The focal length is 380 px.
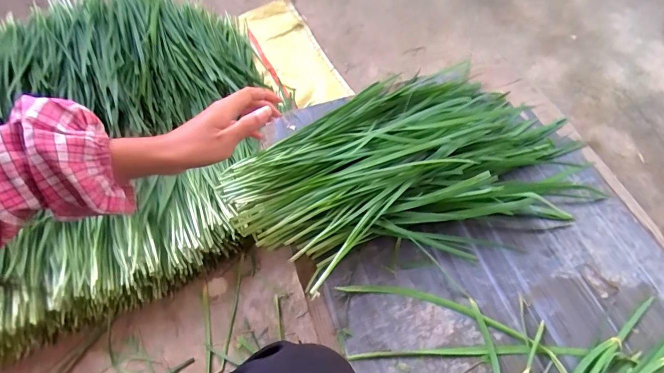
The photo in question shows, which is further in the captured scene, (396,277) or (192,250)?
(192,250)

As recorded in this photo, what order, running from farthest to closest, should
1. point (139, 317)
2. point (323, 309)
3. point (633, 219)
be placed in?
1. point (139, 317)
2. point (633, 219)
3. point (323, 309)

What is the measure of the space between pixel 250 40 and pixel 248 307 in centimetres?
78.9

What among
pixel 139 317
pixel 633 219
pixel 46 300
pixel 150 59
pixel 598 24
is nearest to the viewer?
pixel 633 219

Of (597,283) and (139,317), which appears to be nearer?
(597,283)

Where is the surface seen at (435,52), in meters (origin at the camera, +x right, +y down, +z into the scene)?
(0.284, -0.371, 1.059)

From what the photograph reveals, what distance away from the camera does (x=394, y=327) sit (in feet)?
1.32

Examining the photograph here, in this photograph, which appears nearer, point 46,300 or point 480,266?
point 480,266

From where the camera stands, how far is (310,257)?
43.2 centimetres

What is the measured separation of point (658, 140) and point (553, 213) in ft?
2.14

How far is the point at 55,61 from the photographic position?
0.81 meters

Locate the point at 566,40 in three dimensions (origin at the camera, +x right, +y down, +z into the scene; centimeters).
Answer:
(63.7, -39.8, 104.4)

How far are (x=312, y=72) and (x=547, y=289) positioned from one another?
0.81 m

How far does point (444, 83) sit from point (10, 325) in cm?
75.2

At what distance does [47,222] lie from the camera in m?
0.68

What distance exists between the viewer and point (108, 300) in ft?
2.14

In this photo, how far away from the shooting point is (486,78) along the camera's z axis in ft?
1.95

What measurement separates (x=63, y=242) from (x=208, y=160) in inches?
19.52

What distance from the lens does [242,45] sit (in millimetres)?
1152

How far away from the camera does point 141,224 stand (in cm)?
66.3

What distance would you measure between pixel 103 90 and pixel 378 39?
70.7 centimetres

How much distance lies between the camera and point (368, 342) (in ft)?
1.29

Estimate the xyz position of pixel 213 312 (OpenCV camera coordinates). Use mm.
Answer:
(-216, 231, 700)
